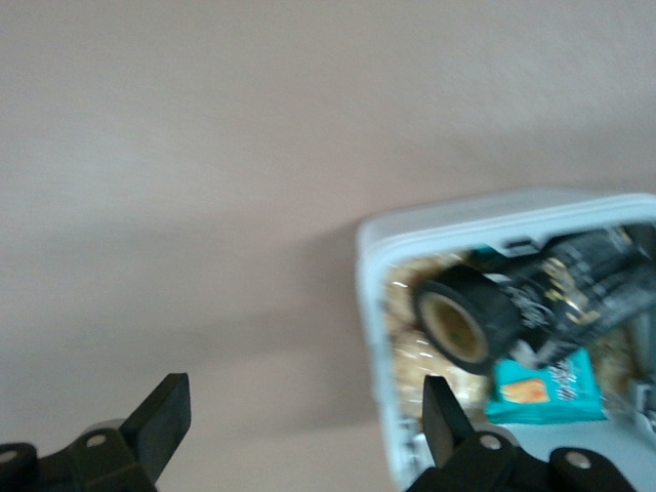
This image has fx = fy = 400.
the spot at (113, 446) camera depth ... 0.102 metres
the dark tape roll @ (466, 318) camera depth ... 0.198 metres
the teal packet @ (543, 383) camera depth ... 0.216 metres
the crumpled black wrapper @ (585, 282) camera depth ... 0.188 metres
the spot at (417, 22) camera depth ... 0.264 metres
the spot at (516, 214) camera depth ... 0.187 metres
